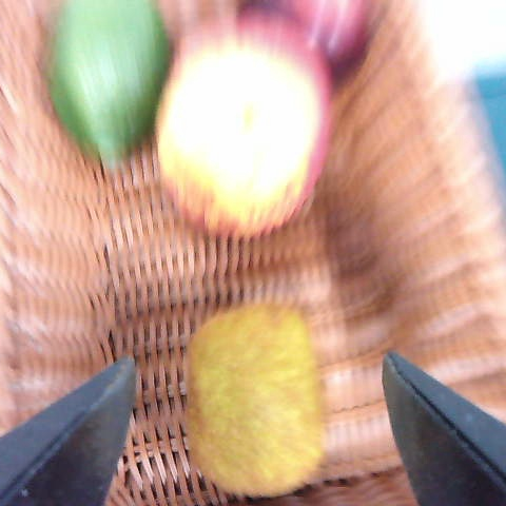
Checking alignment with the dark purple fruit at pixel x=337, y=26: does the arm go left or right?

right

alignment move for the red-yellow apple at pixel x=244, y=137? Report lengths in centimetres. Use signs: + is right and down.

[-0.8, -4.8]

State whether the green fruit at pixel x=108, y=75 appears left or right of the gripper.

left

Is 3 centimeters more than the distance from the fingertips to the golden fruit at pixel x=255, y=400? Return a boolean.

false

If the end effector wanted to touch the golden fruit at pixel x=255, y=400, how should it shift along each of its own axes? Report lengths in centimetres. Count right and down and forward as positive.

[-0.3, 3.9, 3.8]

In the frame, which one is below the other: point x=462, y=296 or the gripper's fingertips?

the gripper's fingertips

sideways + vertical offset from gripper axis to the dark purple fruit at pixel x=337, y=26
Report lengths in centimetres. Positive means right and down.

[3.3, -9.0]

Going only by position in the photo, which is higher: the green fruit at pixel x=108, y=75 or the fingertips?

the green fruit at pixel x=108, y=75

